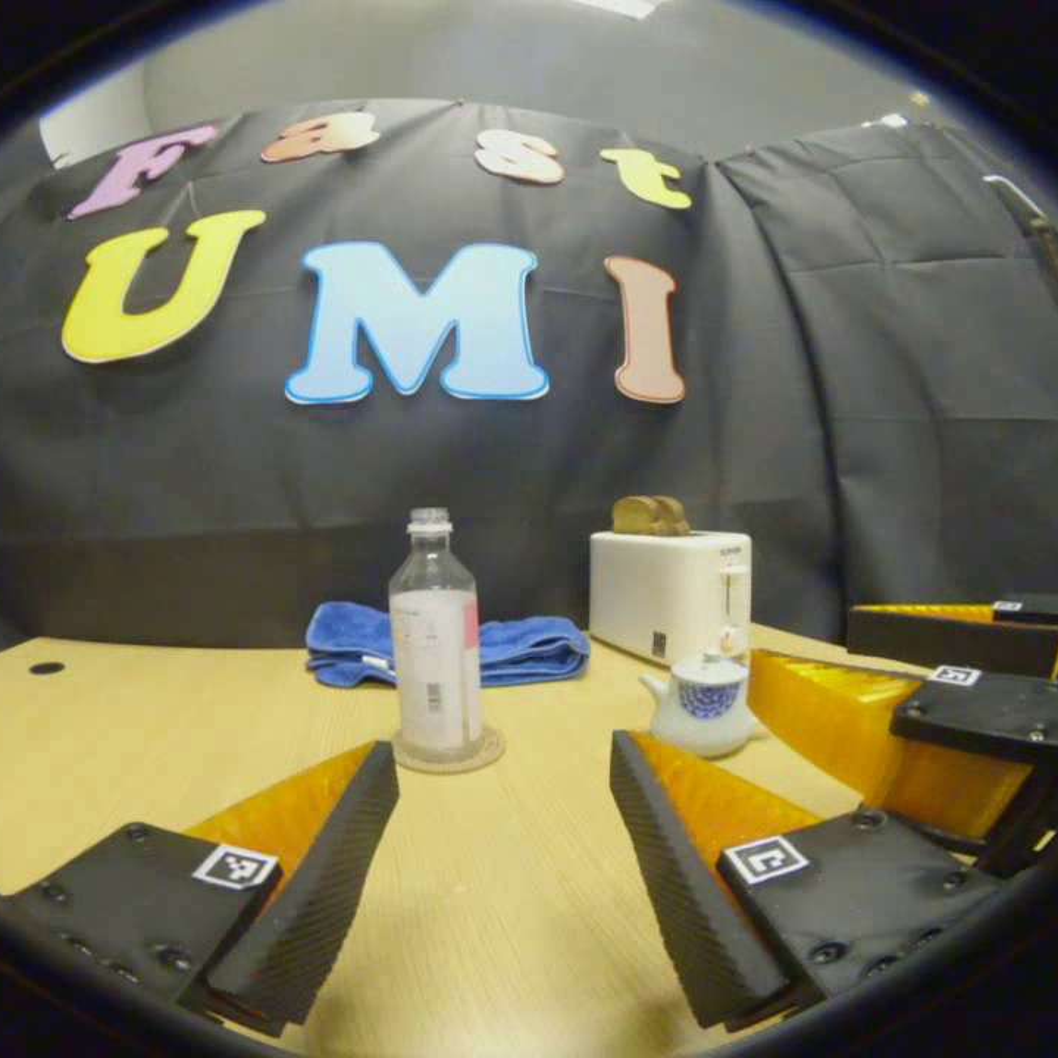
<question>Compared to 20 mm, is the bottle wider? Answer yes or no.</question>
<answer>yes</answer>
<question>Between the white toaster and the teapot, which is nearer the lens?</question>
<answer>teapot</answer>
